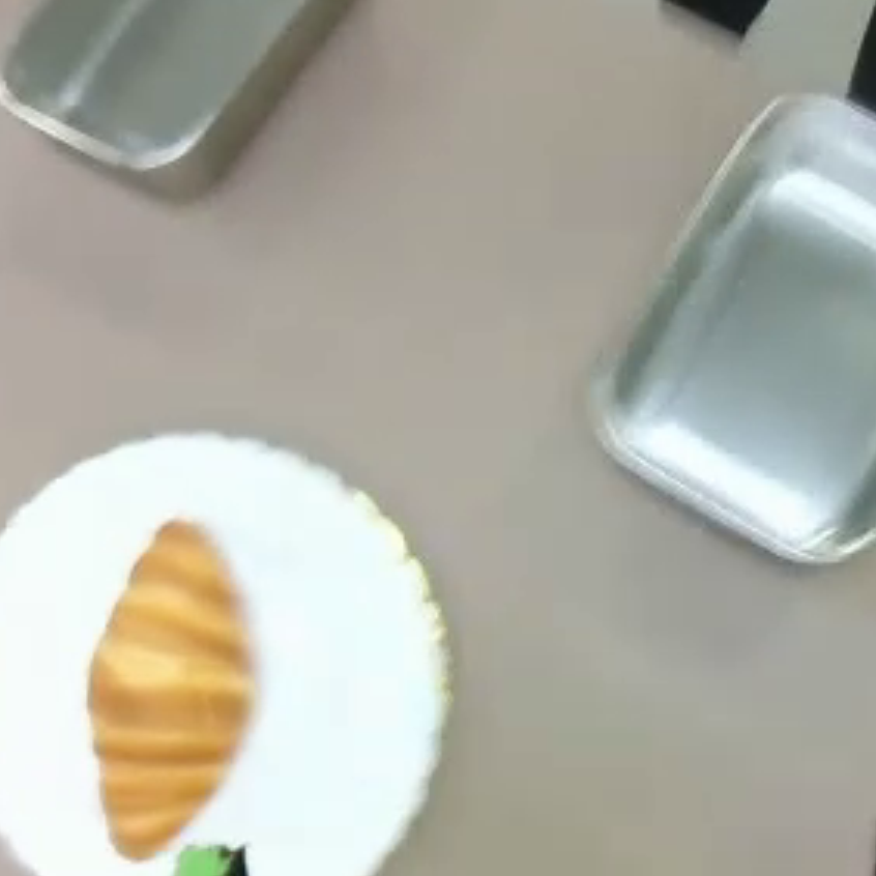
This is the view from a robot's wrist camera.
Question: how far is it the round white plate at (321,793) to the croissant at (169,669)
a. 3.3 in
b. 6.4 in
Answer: a. 3.3 in

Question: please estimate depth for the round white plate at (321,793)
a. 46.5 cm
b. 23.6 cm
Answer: a. 46.5 cm

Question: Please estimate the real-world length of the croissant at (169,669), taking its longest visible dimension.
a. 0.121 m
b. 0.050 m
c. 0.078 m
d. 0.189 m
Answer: a. 0.121 m

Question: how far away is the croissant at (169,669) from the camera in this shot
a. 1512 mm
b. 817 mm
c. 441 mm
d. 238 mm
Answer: c. 441 mm

